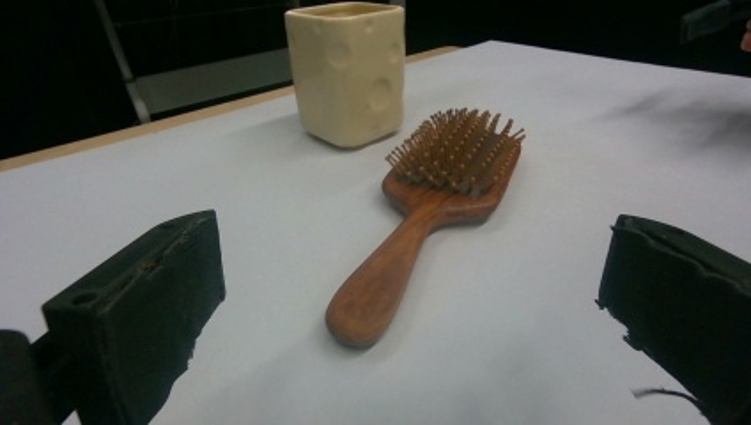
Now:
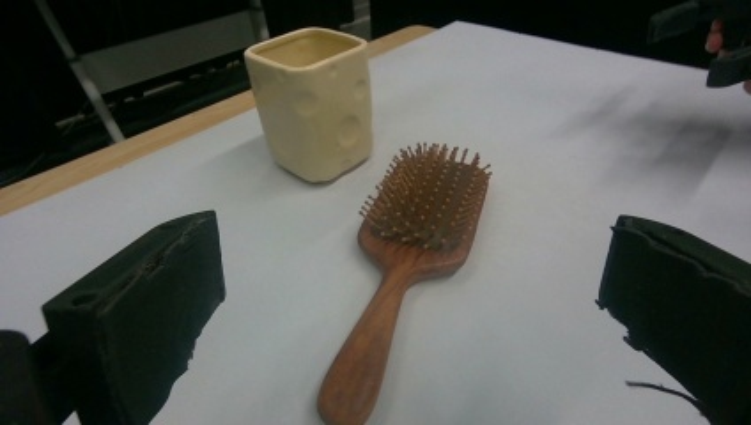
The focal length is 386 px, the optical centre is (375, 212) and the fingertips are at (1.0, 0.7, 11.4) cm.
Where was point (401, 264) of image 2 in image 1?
[426, 204]
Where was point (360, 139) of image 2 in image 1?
[390, 106]
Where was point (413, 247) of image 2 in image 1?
[440, 191]
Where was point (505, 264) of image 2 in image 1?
[538, 219]
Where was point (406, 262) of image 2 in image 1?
[432, 203]
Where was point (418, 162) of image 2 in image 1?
[449, 118]
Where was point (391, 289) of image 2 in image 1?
[414, 223]
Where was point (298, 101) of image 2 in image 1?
[332, 53]
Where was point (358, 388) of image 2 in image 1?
[373, 299]
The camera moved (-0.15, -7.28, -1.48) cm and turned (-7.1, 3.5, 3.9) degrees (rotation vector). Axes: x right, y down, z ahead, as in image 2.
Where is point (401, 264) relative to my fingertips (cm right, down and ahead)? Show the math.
Same point in image 1: (426, 204)
Lens distortion: small
With the camera's turn undone = (426, 204) rotated by (7.1, -3.5, -3.9) degrees = (400, 153)
Shift in y = 153 − 264 = -111 px
Pixels from centre = 153 − 212 = -59 px
Depth = (focal length × move down − pixels from centre × move ahead) ÷ shift = (386 × (-7.28) − (-59) × (-1.48)) ÷ (-111) = (-2810.08 − 87.32) ÷ (-111) = -2897.4 ÷ (-111) = 26.1 cm
Right of the camera = (x − centre x) × depth ÷ focal length = (401 − 375) × 26.1 ÷ 386 = 1.8 cm
Down from the camera = (y − centre y) × depth ÷ focal length = (264 − 212) × 26.1 ÷ 386 = 3.5 cm
Offset = (right, down, depth) − fingertips = (1.8, 3.5, 26.1) − (1.0, 0.7, 11.4) = (0.8, 2.8, 14.7) cm
Between the fingers? no
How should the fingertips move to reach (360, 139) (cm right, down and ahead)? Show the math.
Same point in image 1: (390, 106)
Lens distortion: small
With the camera's turn undone = (390, 106) rotated by (7.1, -3.5, -3.9) degrees = (357, 52)
Shift in y = 52 − 139 = -87 px
Pixels from centre = 52 − 212 = -160 px
Depth = (focal length × move down − pixels from centre × move ahead) ÷ shift = (386 × (-7.28) − (-160) × (-1.48)) ÷ (-87) = (-2810.08 − 236.8) ÷ (-87) = -3046.88 ÷ (-87) = 35.0 cm
Right of the camera = (x − centre x) × depth ÷ focal length = (360 − 375) × 35.0 ÷ 386 = -1.4 cm
Down from the camera = (y − centre y) × depth ÷ focal length = (139 − 212) × 35.0 ÷ 386 = -6.6 cm
Offset = (right, down, depth) − fingertips = (-1.4, -6.6, 35.0) − (1.0, 0.7, 11.4) = (-2.4, -7.3, 23.6) cm
Between the fingers? no
